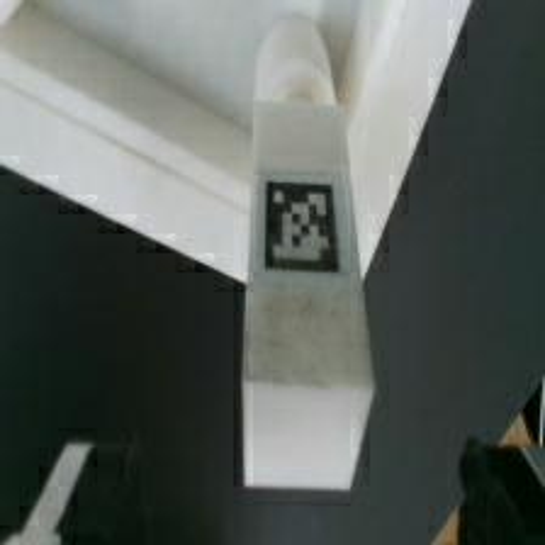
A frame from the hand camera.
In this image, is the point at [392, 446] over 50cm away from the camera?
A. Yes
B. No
B. No
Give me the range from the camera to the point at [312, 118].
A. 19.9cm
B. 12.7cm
B. 12.7cm
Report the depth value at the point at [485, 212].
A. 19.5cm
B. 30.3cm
A. 19.5cm
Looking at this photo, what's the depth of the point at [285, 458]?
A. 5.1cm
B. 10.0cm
B. 10.0cm
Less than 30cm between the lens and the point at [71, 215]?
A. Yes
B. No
A. Yes
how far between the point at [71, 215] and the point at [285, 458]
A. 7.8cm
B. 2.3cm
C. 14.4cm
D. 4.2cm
C. 14.4cm
